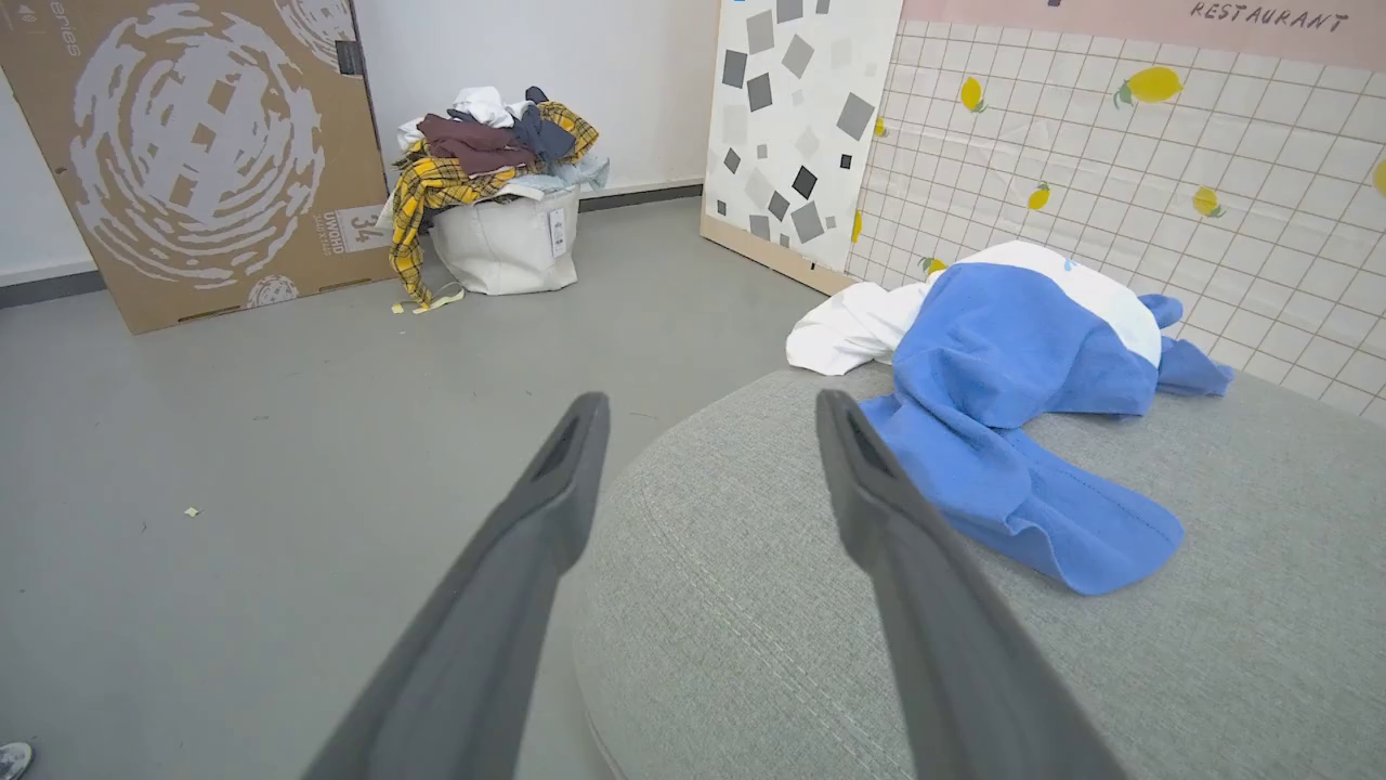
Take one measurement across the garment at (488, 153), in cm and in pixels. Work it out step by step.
Physical size ~ 22.1 cm
Endpoints: (424, 137), (531, 164)
Size in the image = sqrt((531 - 424)**2 + (164 - 137)**2) = 110 px
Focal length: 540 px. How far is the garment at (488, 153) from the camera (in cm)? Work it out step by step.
Depth = focal length * physical size / size in the image = 540 * 22.1 / 110 = 108.5 cm
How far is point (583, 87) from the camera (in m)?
1.693
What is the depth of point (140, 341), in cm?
111.0
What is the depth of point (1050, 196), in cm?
94.4
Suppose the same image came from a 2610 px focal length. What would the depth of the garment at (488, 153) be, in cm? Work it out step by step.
Depth = focal length * physical size / size in the image = 2610 * 22.1 / 110 = 524.4 cm
